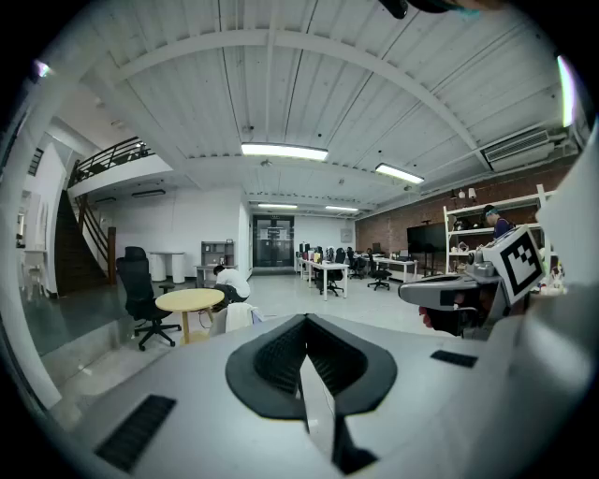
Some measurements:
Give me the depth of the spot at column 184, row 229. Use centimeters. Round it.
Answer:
310 cm
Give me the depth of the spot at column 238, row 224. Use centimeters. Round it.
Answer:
347 cm
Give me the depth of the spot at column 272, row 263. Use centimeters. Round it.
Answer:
523 cm
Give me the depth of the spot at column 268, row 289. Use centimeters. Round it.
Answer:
369 cm
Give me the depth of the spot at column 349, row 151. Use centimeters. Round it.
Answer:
221 cm
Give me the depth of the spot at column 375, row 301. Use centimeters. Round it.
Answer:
266 cm
